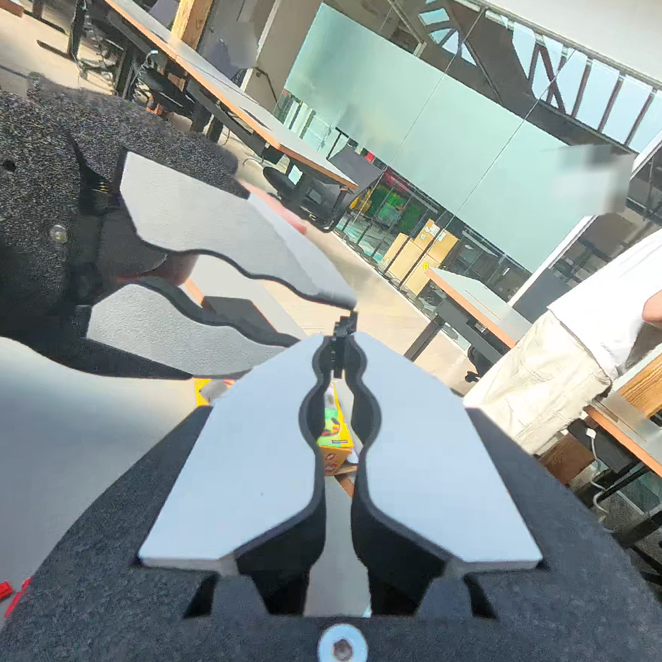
Which has more distance from the camera: the surface at (569, 10) or the surface at (196, 11)?

the surface at (196, 11)

How far does the camera sit from the surface at (417, 327)? No need to be exact.

3.8 m

Say how much deeper the surface at (460, 348) sits than the surface at (506, 563). No need to be exact.

3.9 m

Distance of the surface at (176, 153) from camera < 0.3 m?

yes

what depth is the surface at (483, 74) at
No need to be exact.

3.9 m

